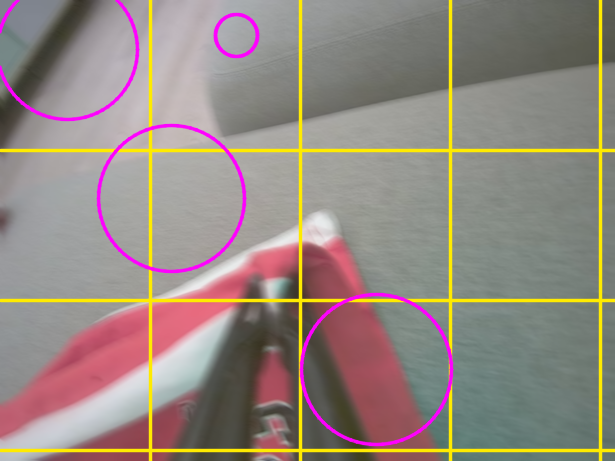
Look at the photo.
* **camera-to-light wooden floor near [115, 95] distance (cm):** 135
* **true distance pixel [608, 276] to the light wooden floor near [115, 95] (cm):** 167
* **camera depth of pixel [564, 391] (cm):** 12
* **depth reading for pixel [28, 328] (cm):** 25
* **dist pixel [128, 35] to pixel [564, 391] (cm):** 213
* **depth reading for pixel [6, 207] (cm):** 42
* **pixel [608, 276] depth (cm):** 14
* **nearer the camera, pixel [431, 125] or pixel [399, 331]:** pixel [399, 331]
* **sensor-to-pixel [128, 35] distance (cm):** 163
